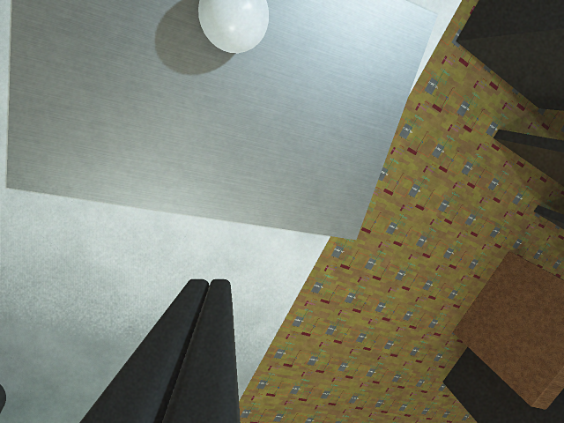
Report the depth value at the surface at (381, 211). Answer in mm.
Around 1512 mm.
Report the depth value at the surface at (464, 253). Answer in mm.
Around 1743 mm.
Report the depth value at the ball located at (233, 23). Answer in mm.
Around 304 mm.
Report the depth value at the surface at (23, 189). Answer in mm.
Around 365 mm.
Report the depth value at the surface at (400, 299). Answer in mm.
Around 1738 mm.
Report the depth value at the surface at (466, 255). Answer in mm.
Around 1751 mm.
